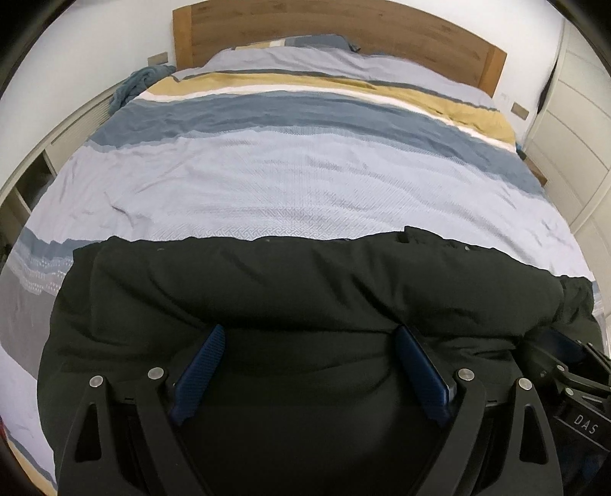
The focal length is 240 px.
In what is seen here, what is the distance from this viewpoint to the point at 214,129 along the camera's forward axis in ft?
1.401

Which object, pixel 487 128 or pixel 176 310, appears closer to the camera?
pixel 176 310

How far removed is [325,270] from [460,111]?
39.47 inches

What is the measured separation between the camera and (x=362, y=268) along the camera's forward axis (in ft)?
0.417

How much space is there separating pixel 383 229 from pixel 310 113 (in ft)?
1.251

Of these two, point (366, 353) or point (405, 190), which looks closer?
point (366, 353)

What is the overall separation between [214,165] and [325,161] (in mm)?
190

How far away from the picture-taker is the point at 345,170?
364 millimetres

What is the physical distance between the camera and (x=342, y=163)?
1.230 feet

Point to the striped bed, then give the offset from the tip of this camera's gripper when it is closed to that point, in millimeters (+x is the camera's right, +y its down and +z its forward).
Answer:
(298,183), offset (-17, -148, 206)

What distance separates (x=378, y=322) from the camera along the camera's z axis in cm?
12.0

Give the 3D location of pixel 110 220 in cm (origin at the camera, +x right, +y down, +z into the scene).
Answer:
(-32.1, -6.3, 27.2)

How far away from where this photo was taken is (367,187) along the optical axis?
0.346m

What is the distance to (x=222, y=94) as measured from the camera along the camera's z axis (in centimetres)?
58.1

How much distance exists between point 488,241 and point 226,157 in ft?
1.519

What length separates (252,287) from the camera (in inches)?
4.82

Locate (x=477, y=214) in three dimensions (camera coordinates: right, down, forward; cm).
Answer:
(29.5, -8.1, 33.6)

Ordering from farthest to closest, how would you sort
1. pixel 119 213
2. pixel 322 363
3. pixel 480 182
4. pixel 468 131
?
pixel 468 131, pixel 480 182, pixel 119 213, pixel 322 363
